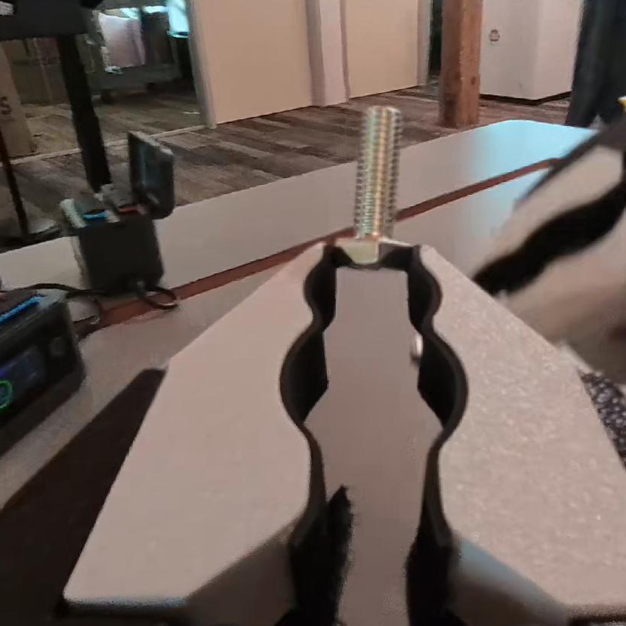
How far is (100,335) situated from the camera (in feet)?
1.22

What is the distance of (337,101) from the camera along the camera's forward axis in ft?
15.58

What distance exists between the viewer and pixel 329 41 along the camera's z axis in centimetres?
453.7

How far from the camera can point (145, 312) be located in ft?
1.29

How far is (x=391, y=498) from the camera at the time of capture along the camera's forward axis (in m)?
0.23

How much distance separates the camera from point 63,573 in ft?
0.23

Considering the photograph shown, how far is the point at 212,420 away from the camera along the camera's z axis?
0.09m

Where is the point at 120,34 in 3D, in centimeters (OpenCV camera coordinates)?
(-118.0, -178.1, 401.6)

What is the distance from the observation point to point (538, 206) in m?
0.22

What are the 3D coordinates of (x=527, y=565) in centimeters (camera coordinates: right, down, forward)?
(2.4, 2.8, 6.5)

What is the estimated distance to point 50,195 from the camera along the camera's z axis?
3.01 metres

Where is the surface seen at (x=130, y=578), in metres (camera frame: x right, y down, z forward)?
(-0.019, 0.028, 0.068)
